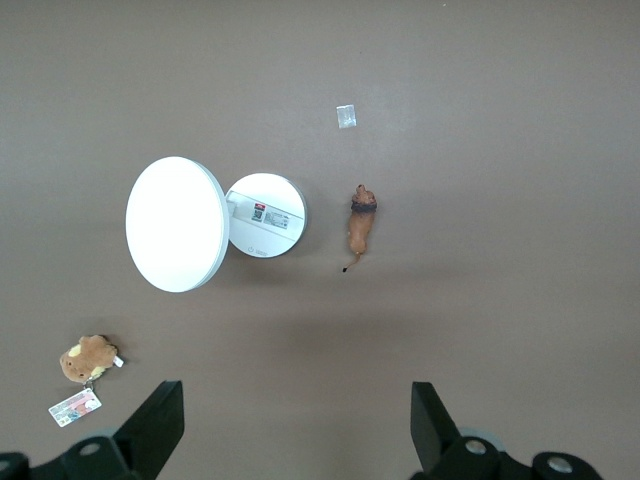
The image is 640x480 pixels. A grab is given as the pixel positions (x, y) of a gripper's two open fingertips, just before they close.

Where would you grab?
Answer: [[342, 216], [379, 224]]

